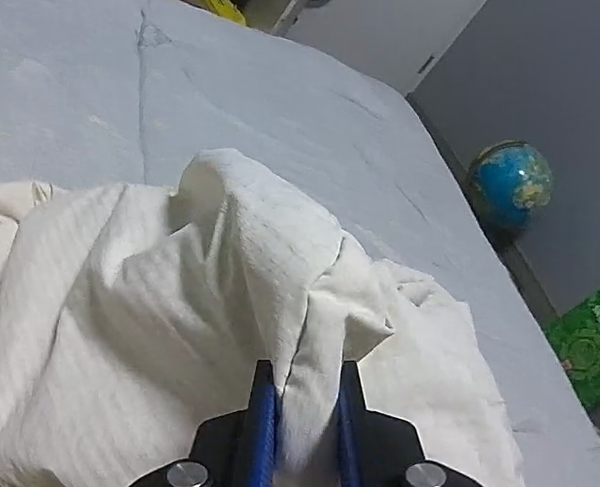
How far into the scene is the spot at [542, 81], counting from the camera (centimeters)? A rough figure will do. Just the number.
179
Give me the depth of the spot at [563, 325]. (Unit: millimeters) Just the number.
1420
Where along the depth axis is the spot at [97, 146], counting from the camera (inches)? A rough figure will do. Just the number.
18
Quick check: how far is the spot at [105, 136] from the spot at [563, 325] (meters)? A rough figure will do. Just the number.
1.43
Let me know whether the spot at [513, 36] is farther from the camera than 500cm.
No.
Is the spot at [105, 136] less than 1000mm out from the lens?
Yes.
